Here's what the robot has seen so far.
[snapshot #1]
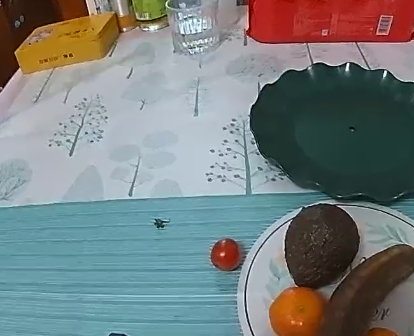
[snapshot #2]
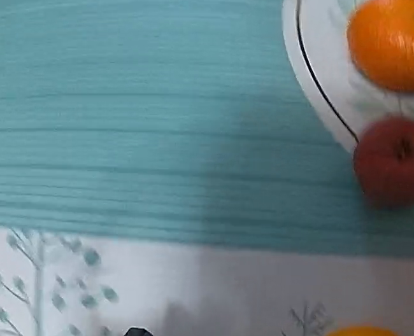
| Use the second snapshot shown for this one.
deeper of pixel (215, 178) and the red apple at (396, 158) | Pixel (215, 178). |
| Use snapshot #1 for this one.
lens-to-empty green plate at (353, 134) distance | 432 mm. |
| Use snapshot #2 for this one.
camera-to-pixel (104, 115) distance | 162 mm. |
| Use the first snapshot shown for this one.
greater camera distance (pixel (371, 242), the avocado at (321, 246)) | Pixel (371, 242). |
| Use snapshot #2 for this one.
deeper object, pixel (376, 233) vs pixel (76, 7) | Pixel (76, 7). |
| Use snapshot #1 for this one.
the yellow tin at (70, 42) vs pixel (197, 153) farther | The yellow tin at (70, 42). |
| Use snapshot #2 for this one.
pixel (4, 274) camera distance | 143 mm. |
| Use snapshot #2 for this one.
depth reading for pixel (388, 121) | 123 mm. |
